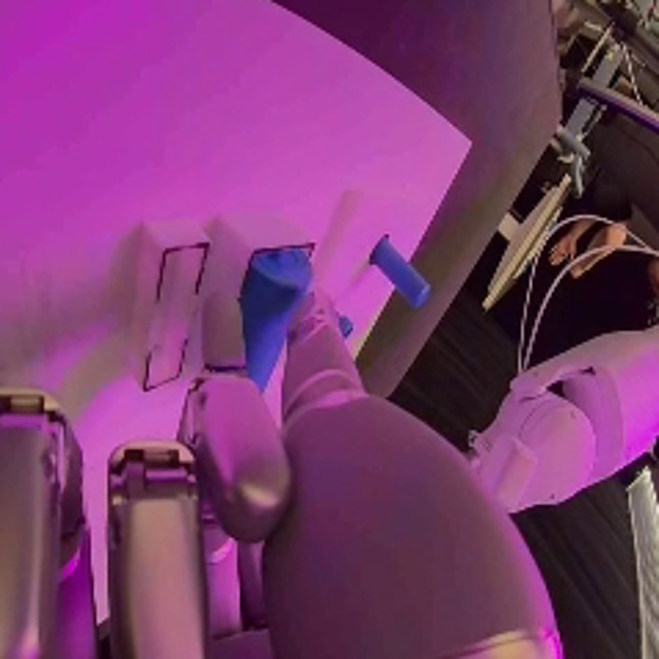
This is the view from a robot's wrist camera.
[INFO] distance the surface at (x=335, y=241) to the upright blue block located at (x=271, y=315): 7.7 cm.
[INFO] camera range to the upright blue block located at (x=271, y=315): 14.6 cm.
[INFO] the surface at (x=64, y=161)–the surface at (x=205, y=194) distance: 5.3 cm.
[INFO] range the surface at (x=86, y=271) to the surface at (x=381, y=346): 40.7 cm.
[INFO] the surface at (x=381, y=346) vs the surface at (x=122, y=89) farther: The surface at (x=381, y=346).
